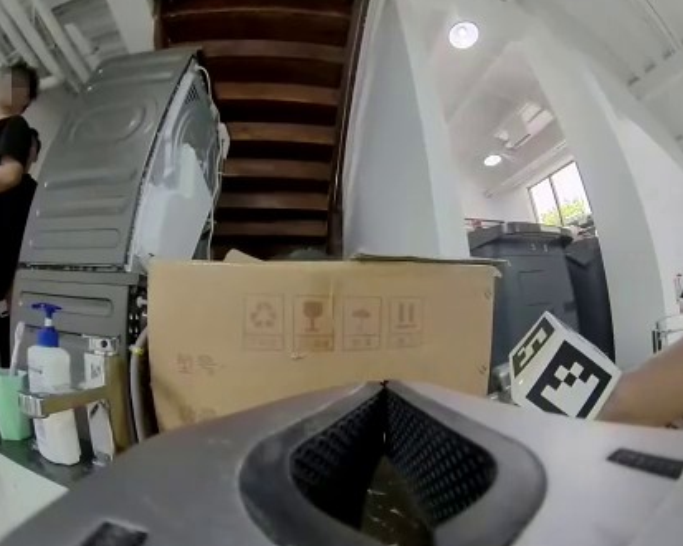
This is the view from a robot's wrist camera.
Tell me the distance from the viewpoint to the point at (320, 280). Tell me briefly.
It's 317 millimeters away.
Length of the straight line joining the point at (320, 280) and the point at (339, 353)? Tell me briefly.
Around 97 millimeters, point to point.
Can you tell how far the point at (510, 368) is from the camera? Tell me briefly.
I'd estimate 190 millimeters.
